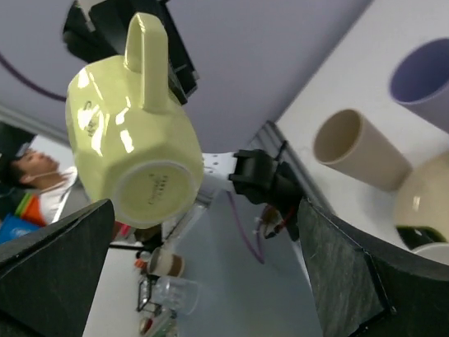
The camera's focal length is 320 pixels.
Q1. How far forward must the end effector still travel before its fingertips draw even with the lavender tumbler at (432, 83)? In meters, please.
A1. approx. 0.255 meters

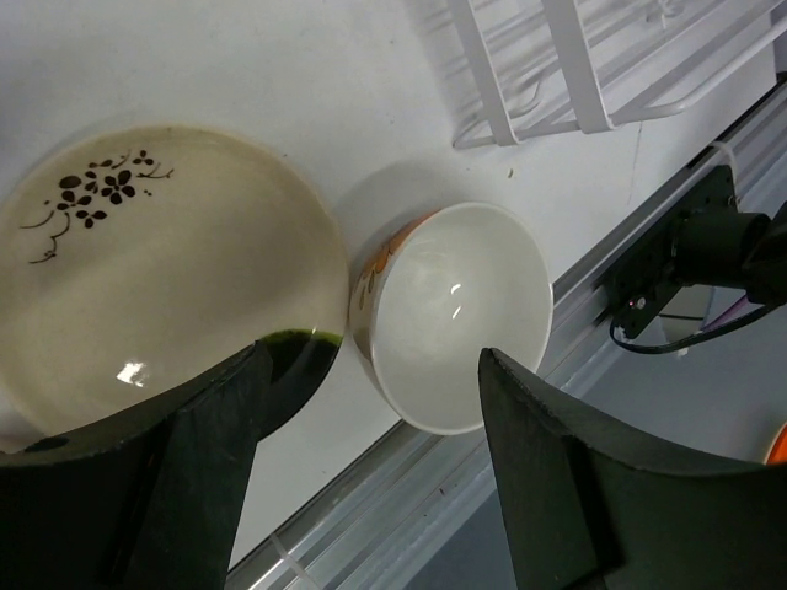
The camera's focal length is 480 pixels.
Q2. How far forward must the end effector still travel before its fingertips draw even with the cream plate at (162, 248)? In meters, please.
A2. approx. 0.071 meters

